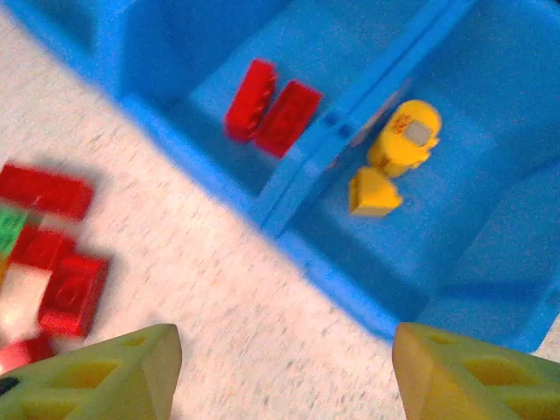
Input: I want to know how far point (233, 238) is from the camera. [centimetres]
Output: Close to 28.6 centimetres.
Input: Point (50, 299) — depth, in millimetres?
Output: I'd say 245 millimetres.
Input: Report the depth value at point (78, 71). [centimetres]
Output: Close to 26.3 centimetres.
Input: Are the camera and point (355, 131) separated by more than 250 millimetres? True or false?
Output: False.
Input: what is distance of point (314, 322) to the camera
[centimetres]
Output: Roughly 27.4 centimetres from the viewpoint.
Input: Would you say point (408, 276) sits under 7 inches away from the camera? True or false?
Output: False.
